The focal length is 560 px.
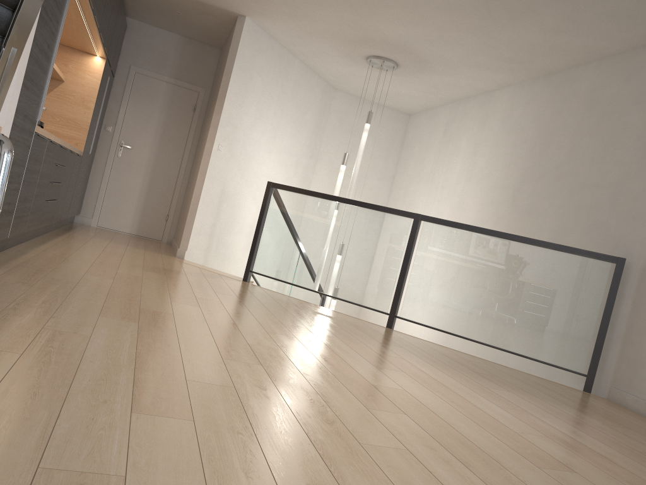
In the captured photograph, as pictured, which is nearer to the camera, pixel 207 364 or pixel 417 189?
pixel 207 364

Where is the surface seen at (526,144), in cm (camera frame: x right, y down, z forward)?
(202, -97, 555)

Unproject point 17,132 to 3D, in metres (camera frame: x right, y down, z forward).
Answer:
(-1.70, -0.61, 3.12)

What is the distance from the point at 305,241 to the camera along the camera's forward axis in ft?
17.1

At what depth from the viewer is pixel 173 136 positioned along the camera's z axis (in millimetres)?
7426

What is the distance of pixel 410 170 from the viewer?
7933 millimetres

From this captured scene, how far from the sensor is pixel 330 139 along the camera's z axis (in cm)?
807

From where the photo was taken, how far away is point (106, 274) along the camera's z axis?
3812mm

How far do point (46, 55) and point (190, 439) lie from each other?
278cm

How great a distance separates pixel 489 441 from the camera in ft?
7.24

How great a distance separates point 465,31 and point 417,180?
9.37 feet

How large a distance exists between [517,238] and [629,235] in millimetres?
783

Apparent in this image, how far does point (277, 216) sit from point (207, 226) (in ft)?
4.00

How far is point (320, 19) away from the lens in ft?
18.3

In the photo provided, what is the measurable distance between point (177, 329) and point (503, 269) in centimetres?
271

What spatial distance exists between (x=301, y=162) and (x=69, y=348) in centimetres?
586

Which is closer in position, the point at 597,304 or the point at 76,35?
the point at 597,304

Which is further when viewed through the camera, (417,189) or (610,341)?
(417,189)

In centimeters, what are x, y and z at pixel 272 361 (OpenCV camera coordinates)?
(-23, 55, 259)

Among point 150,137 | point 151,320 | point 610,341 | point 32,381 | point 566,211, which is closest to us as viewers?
point 32,381

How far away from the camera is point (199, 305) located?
3.55 m

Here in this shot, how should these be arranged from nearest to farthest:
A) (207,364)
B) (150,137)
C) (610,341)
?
1. (207,364)
2. (610,341)
3. (150,137)

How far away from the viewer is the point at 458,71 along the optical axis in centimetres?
603
